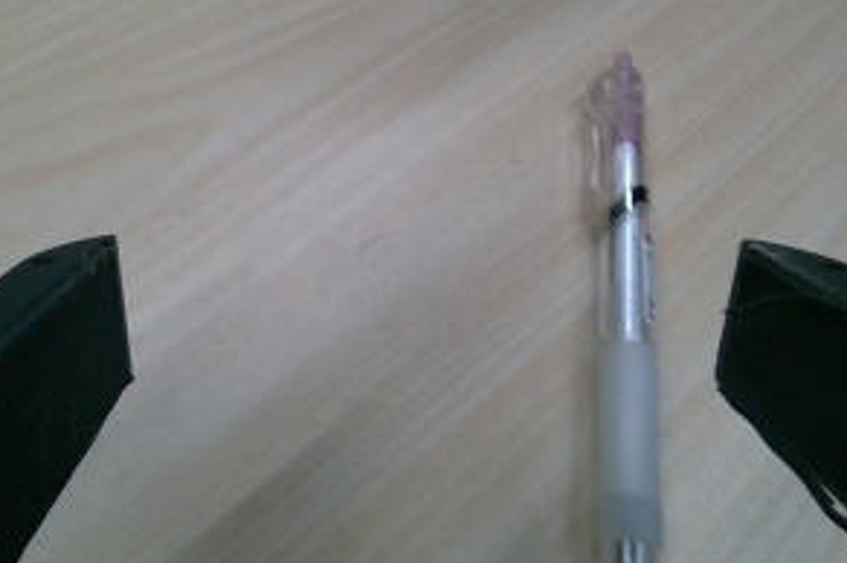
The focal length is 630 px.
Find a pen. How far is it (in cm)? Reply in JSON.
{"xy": [633, 520], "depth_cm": 11.6}
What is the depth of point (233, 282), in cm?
14.6
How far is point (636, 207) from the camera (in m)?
0.160
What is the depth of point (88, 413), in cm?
8.0
